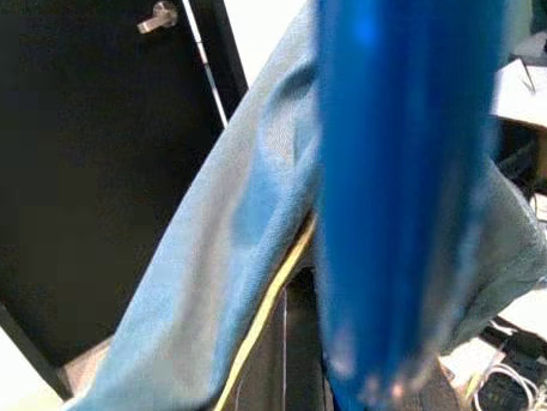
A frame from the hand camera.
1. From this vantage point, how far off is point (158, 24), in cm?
113.7 cm
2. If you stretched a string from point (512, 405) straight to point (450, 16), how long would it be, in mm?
1034 mm
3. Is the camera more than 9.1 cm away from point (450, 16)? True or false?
False
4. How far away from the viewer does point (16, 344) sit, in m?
1.175 m
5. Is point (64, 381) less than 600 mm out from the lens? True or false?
False
